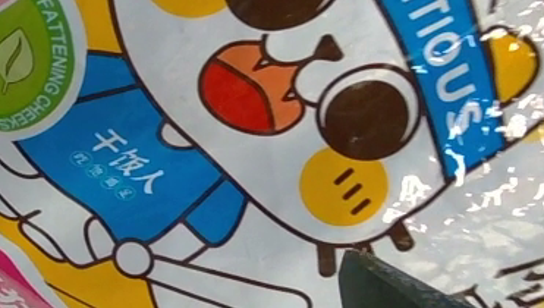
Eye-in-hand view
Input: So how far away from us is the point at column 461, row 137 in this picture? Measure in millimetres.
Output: about 156 millimetres
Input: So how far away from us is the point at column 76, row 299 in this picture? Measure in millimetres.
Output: about 187 millimetres
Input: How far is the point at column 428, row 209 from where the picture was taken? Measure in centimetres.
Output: about 16.3 centimetres
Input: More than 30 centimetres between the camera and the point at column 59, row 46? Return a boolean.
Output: false
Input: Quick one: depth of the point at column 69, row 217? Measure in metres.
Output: about 0.169 metres
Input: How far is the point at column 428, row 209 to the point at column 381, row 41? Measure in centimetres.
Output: about 4.6 centimetres
